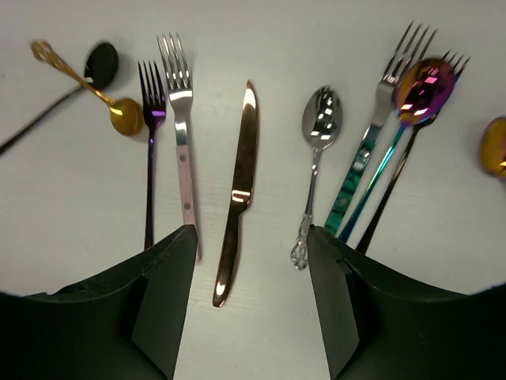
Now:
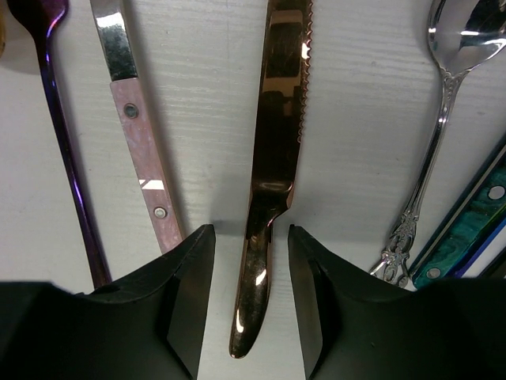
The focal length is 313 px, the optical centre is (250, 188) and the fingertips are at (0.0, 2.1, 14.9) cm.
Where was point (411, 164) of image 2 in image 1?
[304, 190]
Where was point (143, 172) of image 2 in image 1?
[182, 186]
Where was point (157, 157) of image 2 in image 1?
[190, 179]
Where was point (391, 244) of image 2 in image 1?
[301, 232]
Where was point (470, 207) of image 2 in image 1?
[333, 210]
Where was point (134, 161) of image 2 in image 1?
[179, 181]
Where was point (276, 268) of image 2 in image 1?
[242, 244]
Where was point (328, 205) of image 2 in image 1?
[268, 209]
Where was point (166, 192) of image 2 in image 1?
[191, 196]
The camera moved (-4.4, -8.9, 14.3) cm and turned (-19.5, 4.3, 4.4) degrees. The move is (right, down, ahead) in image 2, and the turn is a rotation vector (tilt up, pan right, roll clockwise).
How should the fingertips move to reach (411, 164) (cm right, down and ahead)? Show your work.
In image 1: (304, 190)
Lens distortion: small
With the camera's turn undone = (304, 190) rotated by (19.5, -4.3, -4.4) degrees = (278, 76)
Disparity in x = 278 - 411 = -133 px
Pixels from centre = 278 - 250 = 28 px
Depth = (focal length * move right - pixels from centre * move ahead) / disparity = (313 * (-4.4) - 28 * 14.3) / (-133) = (-1377.2 - 400.4) / (-133) = -1777.6 / (-133) = 13.4 cm
Right of the camera = (x - centre x) * depth / focal length = (411 - 250) * 13.4 / 313 = 6.9 cm
Down from the camera = (y - centre y) * depth / focal length = (164 - 188) * 13.4 / 313 = -1.0 cm
From the fingertips = (right, down, depth) - fingertips = (6.9, -1.0, 13.4) - (0.0, 2.1, 14.9) = (6.9, -3.1, -1.5) cm
Would the fingertips close on that exact spot? no
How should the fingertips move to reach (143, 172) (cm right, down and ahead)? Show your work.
In image 1: (182, 186)
Lens distortion: small
With the camera's turn undone = (182, 186) rotated by (19.5, -4.3, -4.4) degrees = (147, 81)
Disparity in y = 81 - 172 = -91 px
Pixels from centre = 81 - 188 = -107 px
Depth = (focal length * move down - pixels from centre * move ahead) / disparity = (313 * (-8.9) - (-107) * 14.3) / (-91) = (-2785.7 - (-1530.1)) / (-91) = -1255.6 / (-91) = 13.8 cm
Right of the camera = (x - centre x) * depth / focal length = (143 - 250) * 13.8 / 313 = -4.7 cm
Down from the camera = (y - centre y) * depth / focal length = (172 - 188) * 13.8 / 313 = -0.7 cm
From the fingertips = (right, down, depth) - fingertips = (-4.7, -0.7, 13.8) - (0.0, 2.1, 14.9) = (-4.7, -2.8, -1.1) cm
Would the fingertips close on that exact spot? no
